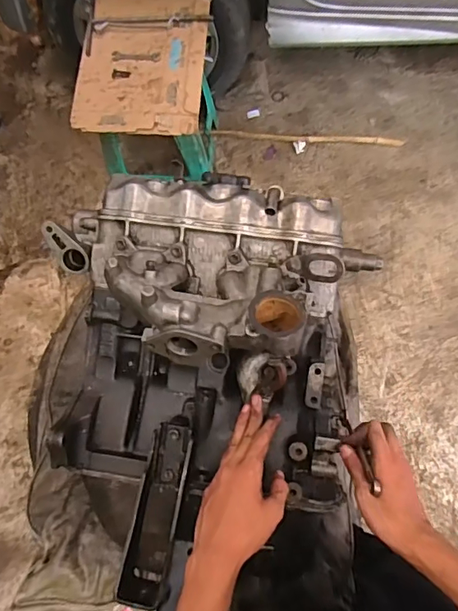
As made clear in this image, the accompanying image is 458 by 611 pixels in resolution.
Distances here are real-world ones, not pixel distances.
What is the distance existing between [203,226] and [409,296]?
0.960 meters

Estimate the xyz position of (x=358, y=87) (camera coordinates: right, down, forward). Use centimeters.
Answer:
(42.8, -72.1, 162.1)

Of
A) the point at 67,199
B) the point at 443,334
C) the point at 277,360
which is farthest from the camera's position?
the point at 67,199

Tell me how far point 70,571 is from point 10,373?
813 millimetres

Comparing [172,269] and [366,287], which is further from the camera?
[366,287]

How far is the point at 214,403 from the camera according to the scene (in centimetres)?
61.9

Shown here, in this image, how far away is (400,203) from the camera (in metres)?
1.488

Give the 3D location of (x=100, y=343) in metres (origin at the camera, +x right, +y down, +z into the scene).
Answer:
(-0.168, 0.050, 0.641)

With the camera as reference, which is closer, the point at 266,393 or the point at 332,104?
the point at 266,393

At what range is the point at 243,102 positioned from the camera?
1.594 meters

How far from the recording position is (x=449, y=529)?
121.8cm

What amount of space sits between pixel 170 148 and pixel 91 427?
115.0 cm

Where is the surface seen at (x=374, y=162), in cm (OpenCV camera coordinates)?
(45.5, -44.8, 153.0)

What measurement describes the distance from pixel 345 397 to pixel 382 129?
107.0 centimetres

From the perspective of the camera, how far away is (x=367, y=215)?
1478 millimetres

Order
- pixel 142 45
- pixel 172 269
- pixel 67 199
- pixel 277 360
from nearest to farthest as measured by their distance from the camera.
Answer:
pixel 277 360 < pixel 172 269 < pixel 142 45 < pixel 67 199

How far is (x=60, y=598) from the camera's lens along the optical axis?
68.7cm

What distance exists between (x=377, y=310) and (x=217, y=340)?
98.4 cm

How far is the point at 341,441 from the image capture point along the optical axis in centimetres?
57.8

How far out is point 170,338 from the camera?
0.535 meters

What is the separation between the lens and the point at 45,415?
808 mm

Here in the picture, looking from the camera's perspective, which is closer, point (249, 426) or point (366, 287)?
point (249, 426)

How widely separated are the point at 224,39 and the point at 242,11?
86 mm
